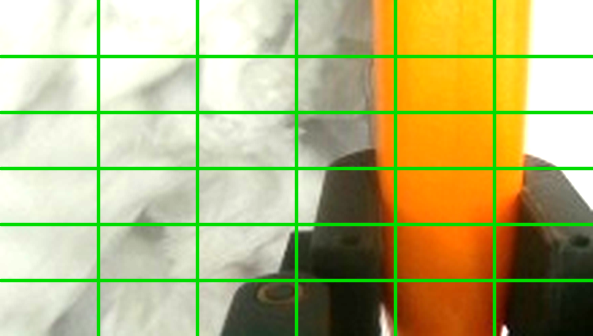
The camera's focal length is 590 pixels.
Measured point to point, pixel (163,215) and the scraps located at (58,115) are 3.5 centimetres apart.
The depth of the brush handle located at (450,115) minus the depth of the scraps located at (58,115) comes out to -7.3 centimetres.
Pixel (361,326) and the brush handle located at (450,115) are 3.2 centimetres apart.
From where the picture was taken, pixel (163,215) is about 15.8 centimetres away.
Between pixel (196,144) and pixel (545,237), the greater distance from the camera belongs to pixel (196,144).
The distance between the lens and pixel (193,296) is 16.0 centimetres.
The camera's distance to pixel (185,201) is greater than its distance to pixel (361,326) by 7.9 centimetres.
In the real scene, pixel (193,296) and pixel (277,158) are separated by 4.2 centimetres, point to point.
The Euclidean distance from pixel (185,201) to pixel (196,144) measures 1.5 centimetres.
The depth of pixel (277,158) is 15.5 centimetres.
